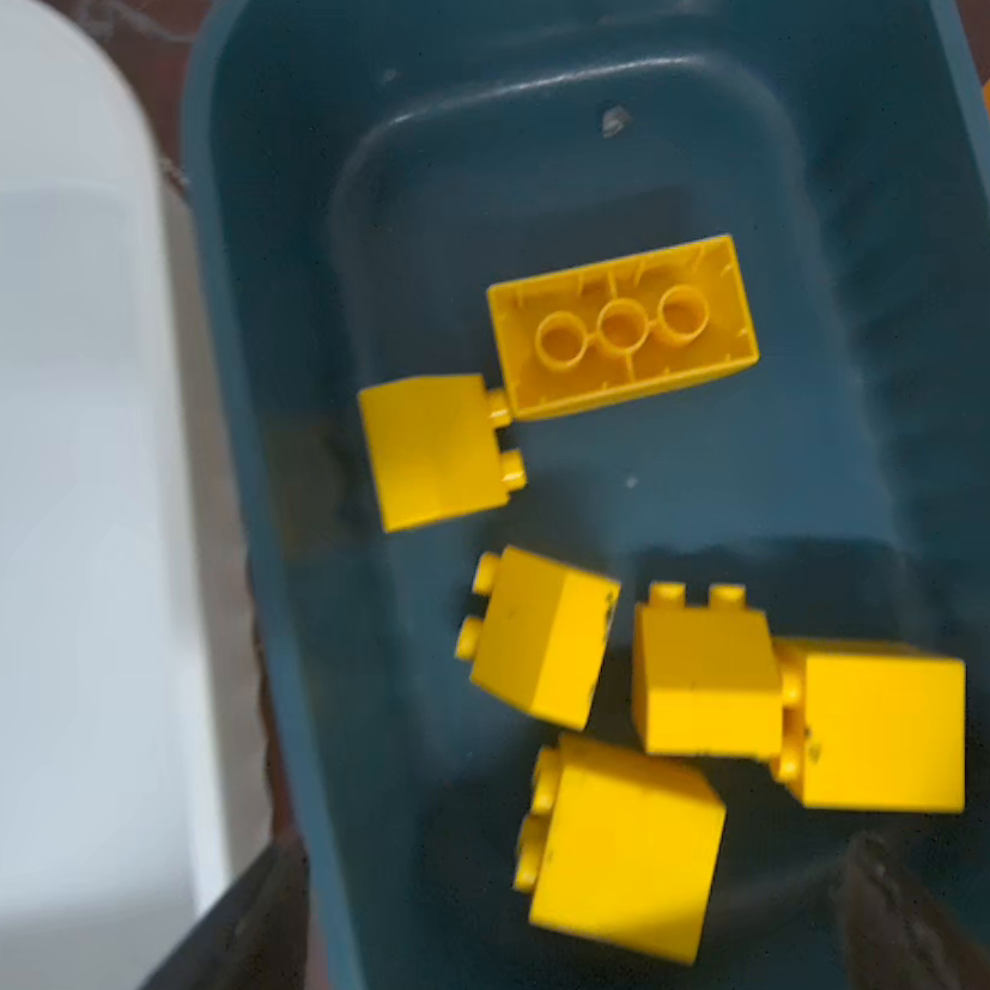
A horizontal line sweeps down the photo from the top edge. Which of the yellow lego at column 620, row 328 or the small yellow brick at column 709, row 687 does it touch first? the yellow lego
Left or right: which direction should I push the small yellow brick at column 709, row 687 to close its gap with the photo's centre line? left
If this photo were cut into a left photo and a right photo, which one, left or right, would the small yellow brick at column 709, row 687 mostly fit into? right
